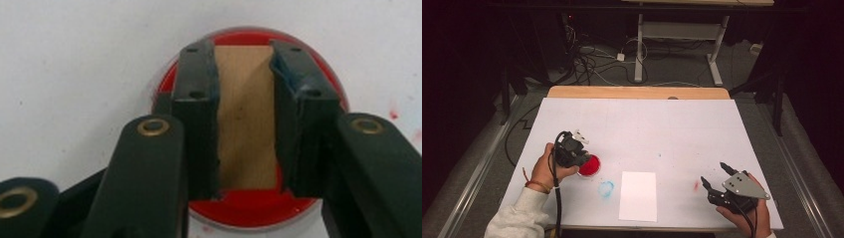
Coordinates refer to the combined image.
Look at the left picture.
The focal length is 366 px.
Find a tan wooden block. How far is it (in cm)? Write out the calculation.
Location: (246, 115)
Endpoints: (244, 47), (249, 190)
Size in the image = sqrt((249 - 244)^2 + (190 - 47)^2) = 143 px
Physical size: about 4.0 cm
Distance from the camera = focal length * physical size / size in the image = 366 * 4.0 / 143 = 10.2 cm
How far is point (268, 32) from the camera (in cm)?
14.7
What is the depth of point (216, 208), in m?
0.137
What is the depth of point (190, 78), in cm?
9.0
